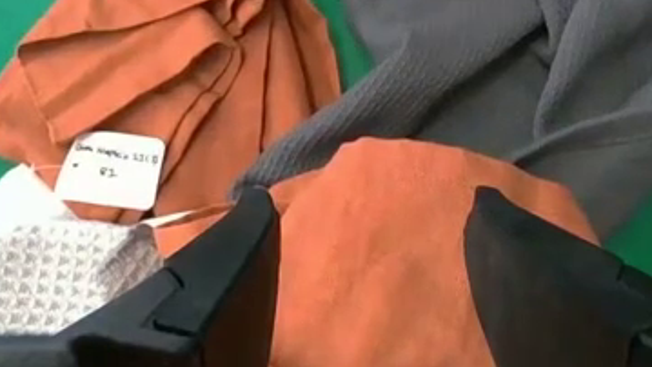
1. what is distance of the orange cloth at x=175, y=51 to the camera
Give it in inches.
11.6 in
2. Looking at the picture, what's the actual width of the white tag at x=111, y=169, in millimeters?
34 mm
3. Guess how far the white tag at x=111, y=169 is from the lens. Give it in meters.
0.285 m
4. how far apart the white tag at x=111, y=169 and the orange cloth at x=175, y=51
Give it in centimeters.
6.6 cm
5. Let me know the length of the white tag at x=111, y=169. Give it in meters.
0.049 m
